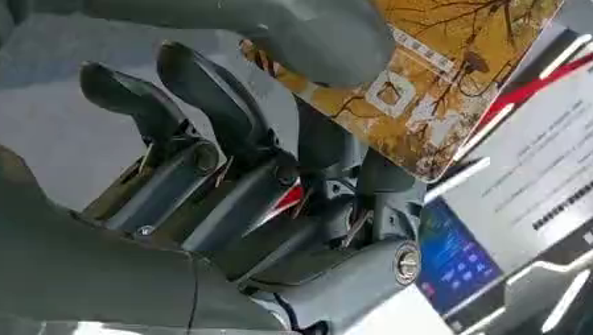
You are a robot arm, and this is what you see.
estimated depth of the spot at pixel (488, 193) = 642.6 centimetres
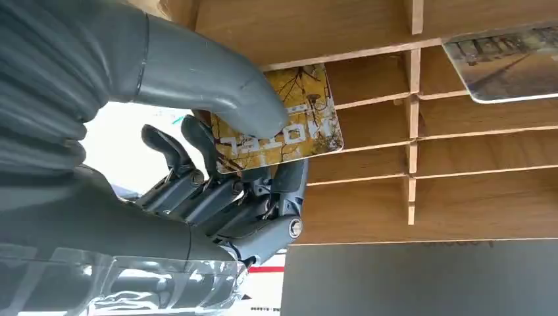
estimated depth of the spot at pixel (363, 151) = 18.9 centimetres
